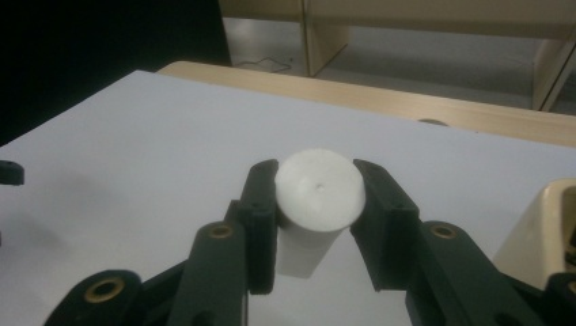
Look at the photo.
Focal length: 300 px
If I'm looking through this camera, how far away is the white cup at (318, 197)?
A. 8.5 cm
B. 18.3 cm
A
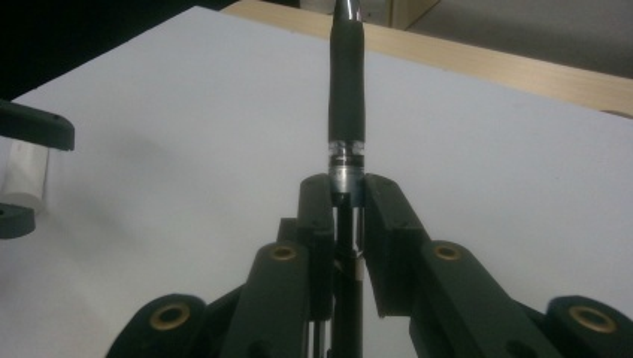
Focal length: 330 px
If I'm looking through this camera, how far away is the point at (218, 202)?
A. 15.3 cm
B. 24.2 cm
B
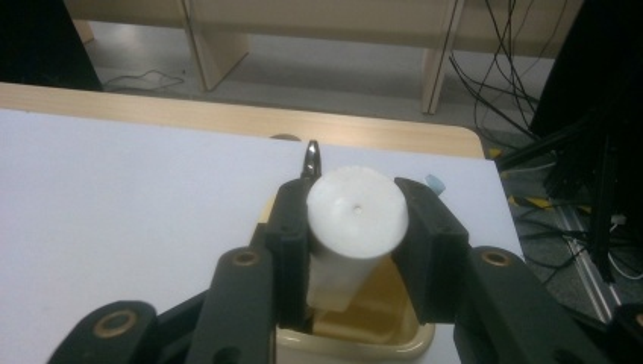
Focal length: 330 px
If I'm looking through this camera, how far away is the cylinder at (357, 213)?
A. 4.7 cm
B. 8.7 cm
C. 16.2 cm
D. 2.5 cm
B
